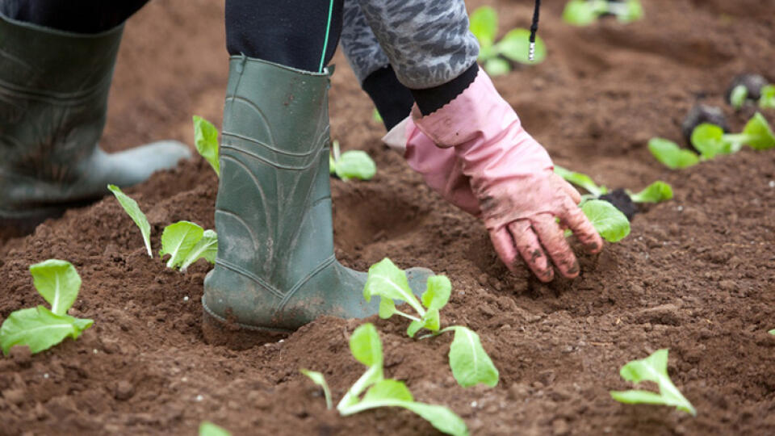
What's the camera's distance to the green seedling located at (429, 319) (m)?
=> 1.31
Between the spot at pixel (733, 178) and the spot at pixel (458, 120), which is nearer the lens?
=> spot at pixel (458, 120)
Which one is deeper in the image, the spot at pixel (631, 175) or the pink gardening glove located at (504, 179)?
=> spot at pixel (631, 175)
